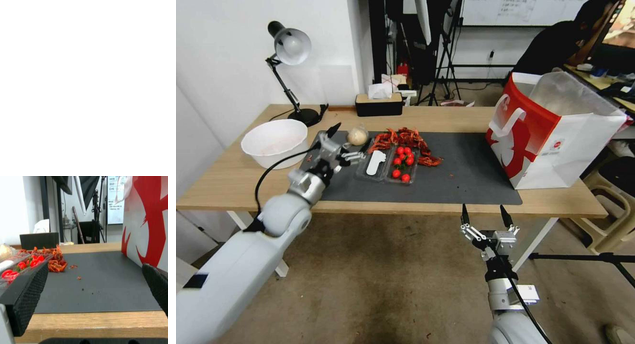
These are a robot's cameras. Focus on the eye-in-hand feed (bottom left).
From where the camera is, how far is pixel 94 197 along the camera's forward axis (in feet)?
6.618

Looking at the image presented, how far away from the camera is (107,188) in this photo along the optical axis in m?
2.434

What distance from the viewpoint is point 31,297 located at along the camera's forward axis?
8.8 centimetres

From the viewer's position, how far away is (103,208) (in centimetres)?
253.8

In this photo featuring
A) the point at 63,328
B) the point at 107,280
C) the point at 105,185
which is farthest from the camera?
the point at 105,185

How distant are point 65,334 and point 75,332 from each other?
0.017 metres

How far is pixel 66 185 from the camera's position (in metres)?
1.215

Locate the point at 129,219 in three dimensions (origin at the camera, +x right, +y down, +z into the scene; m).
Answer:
(0.170, -0.113, 0.418)

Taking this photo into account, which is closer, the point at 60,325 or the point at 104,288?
the point at 60,325

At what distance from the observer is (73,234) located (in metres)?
2.276

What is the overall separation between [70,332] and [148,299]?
0.524 feet

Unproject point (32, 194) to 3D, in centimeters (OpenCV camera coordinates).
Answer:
(-40.4, -39.2, 89.9)

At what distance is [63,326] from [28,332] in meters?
0.058

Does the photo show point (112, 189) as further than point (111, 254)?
Yes

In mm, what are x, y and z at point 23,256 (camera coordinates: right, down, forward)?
(-249, -12, 469)

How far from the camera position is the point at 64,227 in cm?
180.1

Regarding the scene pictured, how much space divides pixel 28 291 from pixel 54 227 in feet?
3.909

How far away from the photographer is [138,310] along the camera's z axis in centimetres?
20.2

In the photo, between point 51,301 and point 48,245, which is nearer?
point 51,301

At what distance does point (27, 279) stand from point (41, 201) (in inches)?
42.36

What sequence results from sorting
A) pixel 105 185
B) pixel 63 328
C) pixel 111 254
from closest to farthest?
pixel 63 328 < pixel 111 254 < pixel 105 185

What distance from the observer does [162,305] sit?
0.094 meters

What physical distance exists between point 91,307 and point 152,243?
0.688ft
